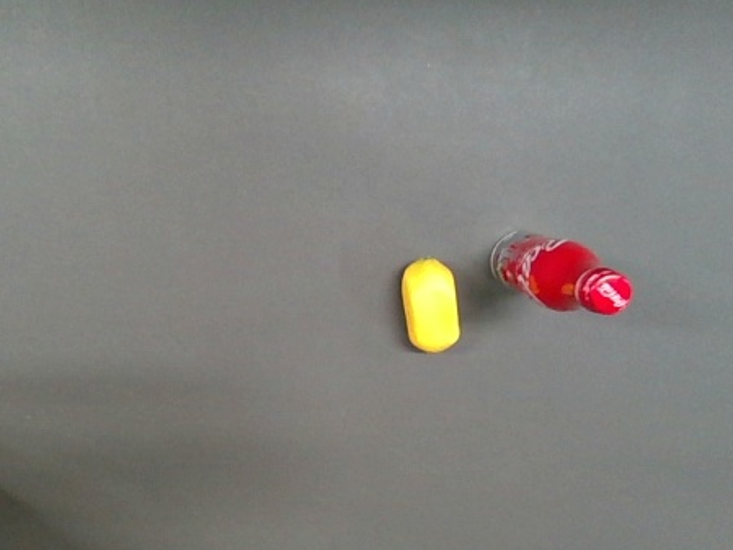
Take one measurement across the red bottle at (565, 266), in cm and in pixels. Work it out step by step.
True span ≈ 4.9 cm
Endpoints: (546, 306), (577, 243)
Apparent span = √((577 − 546)² + (306 − 243)²) = 70 px
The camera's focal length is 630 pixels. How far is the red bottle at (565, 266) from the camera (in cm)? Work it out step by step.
Distance = focal length × true span / apparent span = 630 × 4.9 / 70 = 44.1 cm
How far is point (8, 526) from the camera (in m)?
0.639
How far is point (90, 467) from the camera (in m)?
0.620
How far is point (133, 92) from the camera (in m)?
0.527
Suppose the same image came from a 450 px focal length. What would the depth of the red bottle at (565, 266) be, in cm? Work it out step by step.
Distance = focal length × true span / apparent span = 450 × 4.9 / 70 = 31.5 cm
